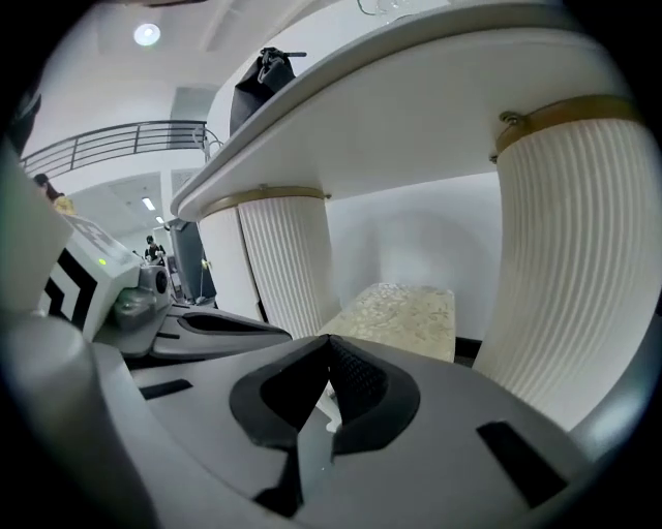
Input: is the surface at column 450, row 205 further away than 0.82 metres from cam
Output: no
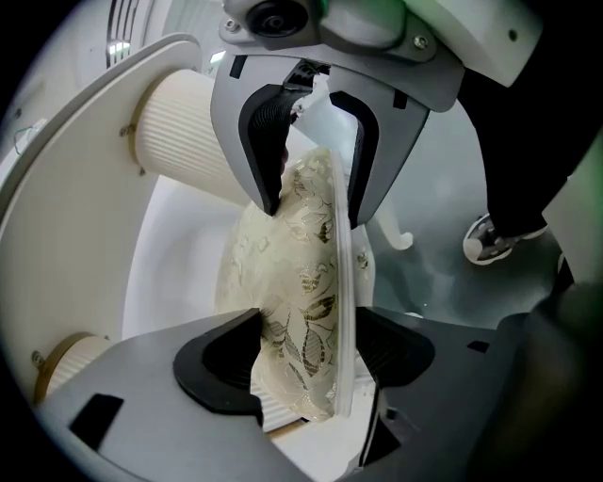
Input: is the surface at column 193, row 275 further away than 1 metre from cam
Output: no
